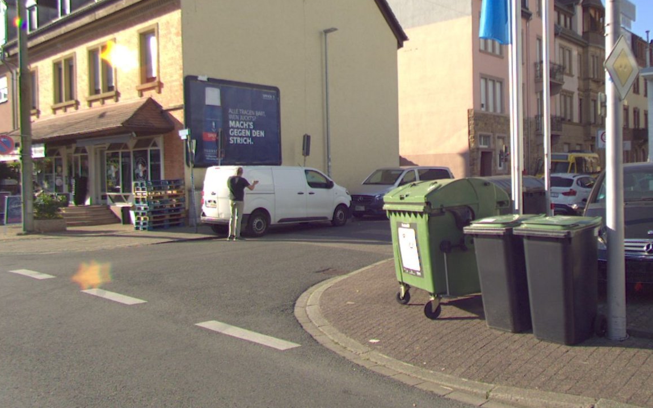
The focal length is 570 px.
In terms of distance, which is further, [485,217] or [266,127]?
[266,127]

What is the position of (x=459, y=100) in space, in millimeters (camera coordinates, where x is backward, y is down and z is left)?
(-31307, -5720, -7547)

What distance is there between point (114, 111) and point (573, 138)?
33.4 m

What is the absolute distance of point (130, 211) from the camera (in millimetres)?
20634

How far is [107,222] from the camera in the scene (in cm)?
2119

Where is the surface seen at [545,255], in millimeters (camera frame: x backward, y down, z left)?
(-4688, 433, -1872)

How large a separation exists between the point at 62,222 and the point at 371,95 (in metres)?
12.9

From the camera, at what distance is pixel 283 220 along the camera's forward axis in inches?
649

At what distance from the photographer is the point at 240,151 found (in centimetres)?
1987

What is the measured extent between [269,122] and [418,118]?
589 inches

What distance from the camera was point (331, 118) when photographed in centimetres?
2308

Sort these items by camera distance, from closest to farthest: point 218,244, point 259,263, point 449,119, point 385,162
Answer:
point 259,263
point 218,244
point 385,162
point 449,119

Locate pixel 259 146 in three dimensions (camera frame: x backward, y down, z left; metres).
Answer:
(-20.37, -1.97, 2.32)

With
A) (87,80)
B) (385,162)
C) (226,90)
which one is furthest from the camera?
(385,162)

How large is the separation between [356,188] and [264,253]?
9052mm

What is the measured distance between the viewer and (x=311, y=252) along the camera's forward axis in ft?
41.0

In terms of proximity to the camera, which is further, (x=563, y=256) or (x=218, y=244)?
(x=218, y=244)

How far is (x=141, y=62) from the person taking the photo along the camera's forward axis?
20135mm

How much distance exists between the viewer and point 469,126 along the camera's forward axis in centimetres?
3095

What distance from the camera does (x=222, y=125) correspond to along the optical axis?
1930 cm

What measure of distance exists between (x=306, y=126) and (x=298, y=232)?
20.1ft

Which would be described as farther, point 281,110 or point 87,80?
point 87,80

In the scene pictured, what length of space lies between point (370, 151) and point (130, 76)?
1002 cm
